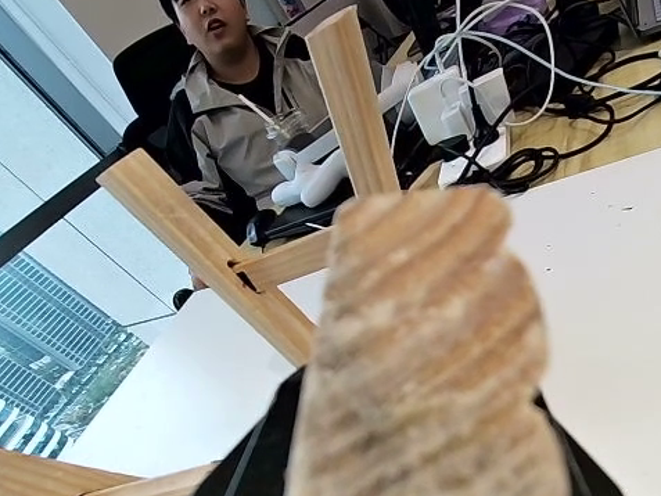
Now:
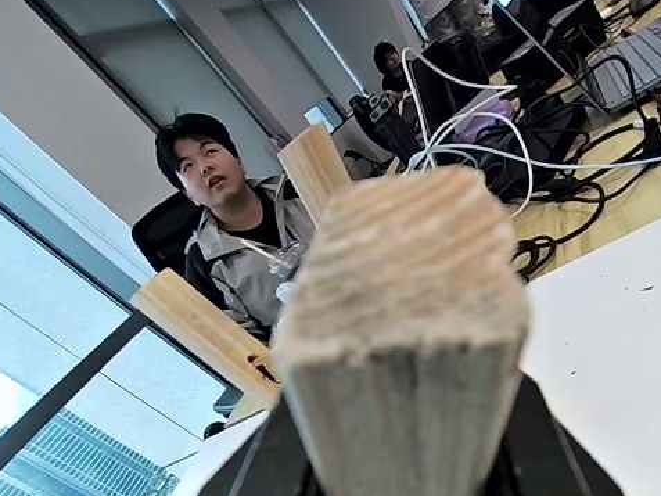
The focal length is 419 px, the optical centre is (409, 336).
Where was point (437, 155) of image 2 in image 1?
[462, 41]
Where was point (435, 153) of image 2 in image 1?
[462, 38]
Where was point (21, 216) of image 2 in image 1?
out of view
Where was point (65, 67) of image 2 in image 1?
out of view
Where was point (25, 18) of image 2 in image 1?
out of view
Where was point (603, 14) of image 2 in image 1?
out of view
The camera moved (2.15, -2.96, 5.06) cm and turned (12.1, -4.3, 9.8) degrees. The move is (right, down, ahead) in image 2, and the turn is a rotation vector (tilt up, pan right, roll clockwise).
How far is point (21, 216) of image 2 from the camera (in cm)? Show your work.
Match in image 1: out of view, so can't triangulate
Depth ≈ 150.9 cm
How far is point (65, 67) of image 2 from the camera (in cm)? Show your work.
Match in image 1: out of view, so can't triangulate
Depth ≈ 145.4 cm
